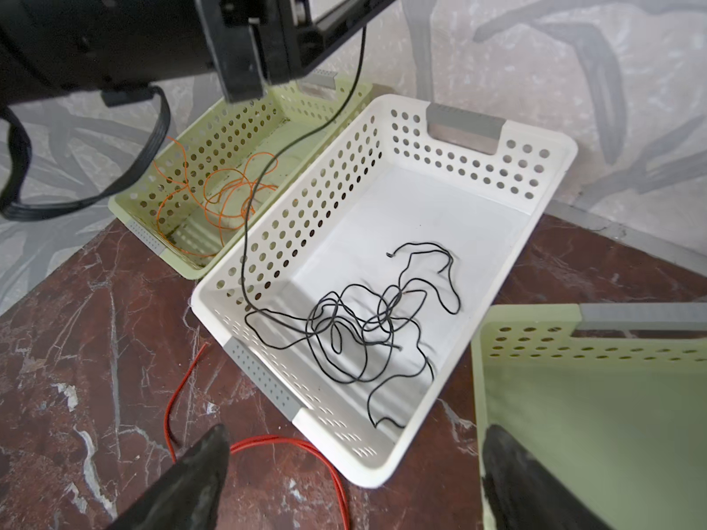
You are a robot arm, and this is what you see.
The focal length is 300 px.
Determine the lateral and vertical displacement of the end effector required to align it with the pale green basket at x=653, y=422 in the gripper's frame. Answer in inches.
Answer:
You'd move 8.5 inches to the right and 3.9 inches down.
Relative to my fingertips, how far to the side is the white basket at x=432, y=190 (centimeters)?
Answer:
10.0 centimeters to the right, more or less.
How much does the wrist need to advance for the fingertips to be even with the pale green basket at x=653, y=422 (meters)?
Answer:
Something like 0.079 meters.
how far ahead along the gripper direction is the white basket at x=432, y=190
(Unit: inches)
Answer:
Estimated 11.7 inches.
